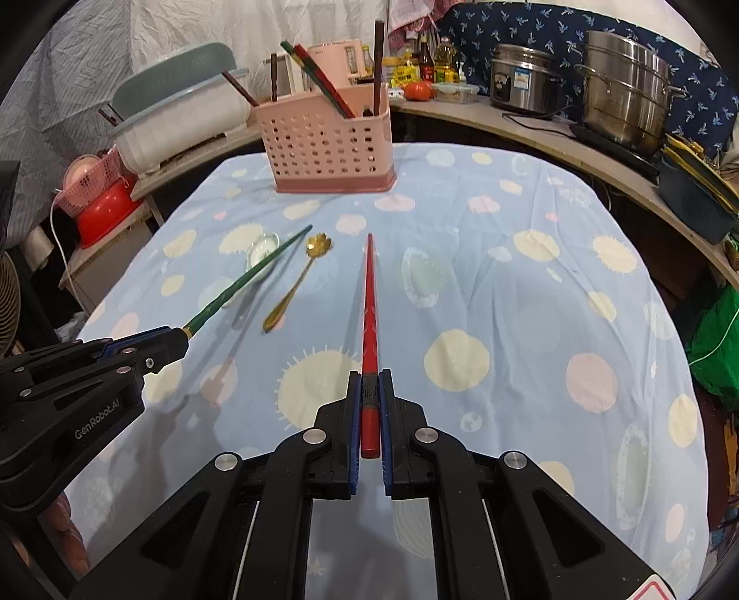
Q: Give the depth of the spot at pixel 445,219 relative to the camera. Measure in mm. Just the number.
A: 303
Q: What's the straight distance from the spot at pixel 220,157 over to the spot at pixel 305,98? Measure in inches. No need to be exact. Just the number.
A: 16
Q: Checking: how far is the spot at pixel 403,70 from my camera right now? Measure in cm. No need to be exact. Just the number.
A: 80
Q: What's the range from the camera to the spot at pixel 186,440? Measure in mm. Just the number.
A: 159
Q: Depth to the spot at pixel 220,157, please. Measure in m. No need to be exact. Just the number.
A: 0.54
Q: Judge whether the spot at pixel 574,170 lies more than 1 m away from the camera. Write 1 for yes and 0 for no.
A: 0
